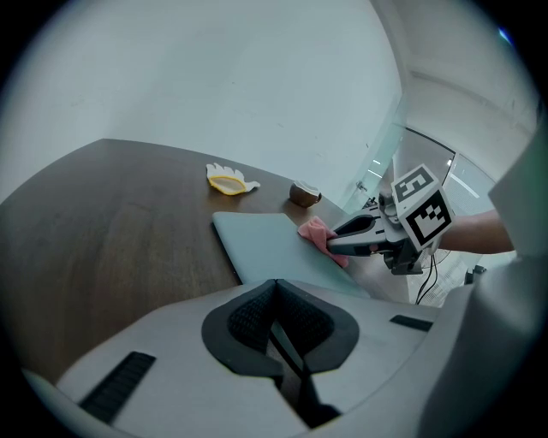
1. Quick one: depth of the cloth at <314, 233> (inches)? A rough figure will do.
8 inches
2. What is the distance between the camera and the notebook at <265, 243> (inches)? A rough figure will do.
7 inches
3. I want to know how far the point at <327, 190> is from the camera. Report lengths in inches. A rough figure will do.
46 inches
4. Along the viewing direction, how far away is the point at <258, 288> (inches)? A rough figure will do.
4 inches
5. What's farther from the viewpoint: the point at <342, 197> or the point at <224, 172>?
the point at <342, 197>
